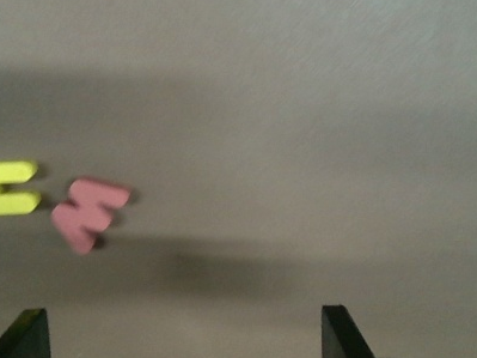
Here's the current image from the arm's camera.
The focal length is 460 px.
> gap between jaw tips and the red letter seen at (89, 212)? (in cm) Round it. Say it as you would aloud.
Seven centimetres.
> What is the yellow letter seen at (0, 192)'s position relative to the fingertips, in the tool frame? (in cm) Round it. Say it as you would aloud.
Left: eight centimetres, then up: three centimetres, then forward: five centimetres.
